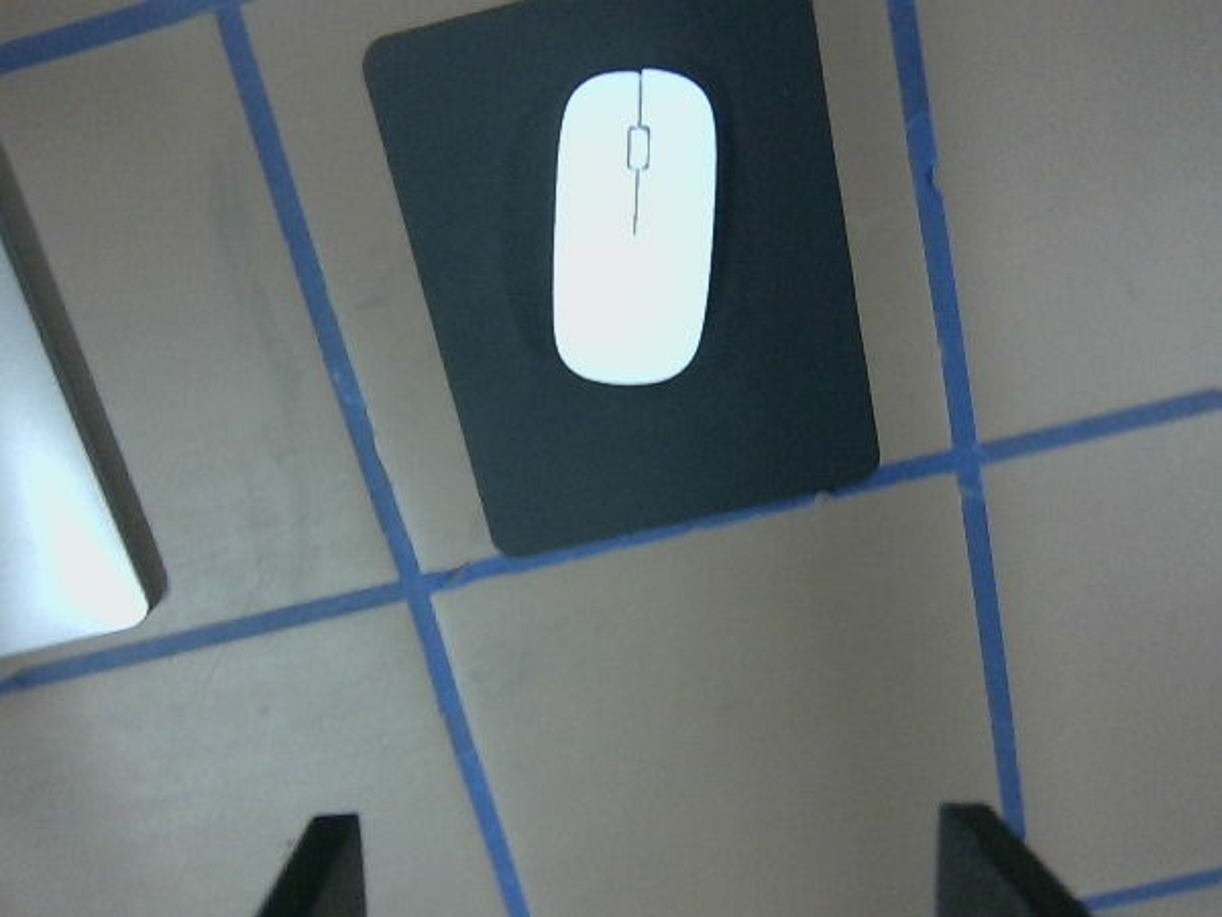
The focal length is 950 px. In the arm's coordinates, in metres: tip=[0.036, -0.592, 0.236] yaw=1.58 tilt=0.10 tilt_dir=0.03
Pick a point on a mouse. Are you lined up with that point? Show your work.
Mouse: pixel (636, 147)
Spot straight below the gripper: (602, 504)
Gap right in the image ≈ 0.013 m
Gap up in the image ≈ 0.138 m
Image right, in the arm's axes = (cos(yaw), sin(yaw)) = (cos(1.58), sin(1.58)) = (-0.009, 1.000)
Image up, in the arm's axes = (-sin(yaw), cos(yaw)) = (-1.000, -0.009)
Move = gap right × image right + gap up × image up = 0.013 × (-0.009, 1.000) + 0.138 × (-1.000, -0.009) = (-0.138, 0.012) m
New position = tip + move = (0.036, -0.592) + (-0.138, 0.012) = (-0.102, -0.580) m
Length of the move = √((-0.138)² + 0.012²) = 0.139 m
Lined up (within 0.02 m)? 0.139 ≥ 0.02, so no
